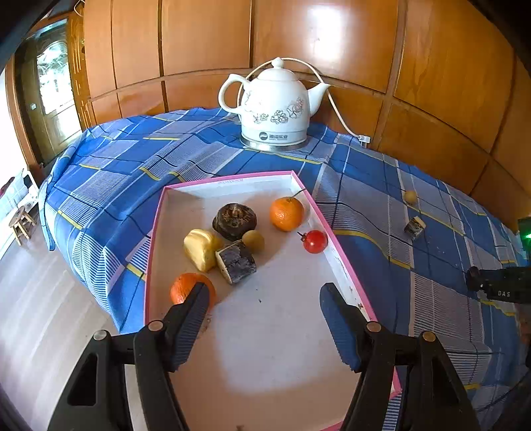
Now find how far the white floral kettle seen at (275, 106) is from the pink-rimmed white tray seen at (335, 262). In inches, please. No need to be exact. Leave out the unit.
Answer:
12
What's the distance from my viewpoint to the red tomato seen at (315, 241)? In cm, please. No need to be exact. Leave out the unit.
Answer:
21
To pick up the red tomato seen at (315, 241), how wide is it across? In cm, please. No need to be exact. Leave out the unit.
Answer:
3
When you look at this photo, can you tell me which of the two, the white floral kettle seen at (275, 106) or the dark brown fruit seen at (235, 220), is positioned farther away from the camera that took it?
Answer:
white floral kettle
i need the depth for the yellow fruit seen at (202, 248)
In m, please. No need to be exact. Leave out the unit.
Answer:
0.19
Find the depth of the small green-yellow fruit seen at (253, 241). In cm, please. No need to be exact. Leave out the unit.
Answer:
21
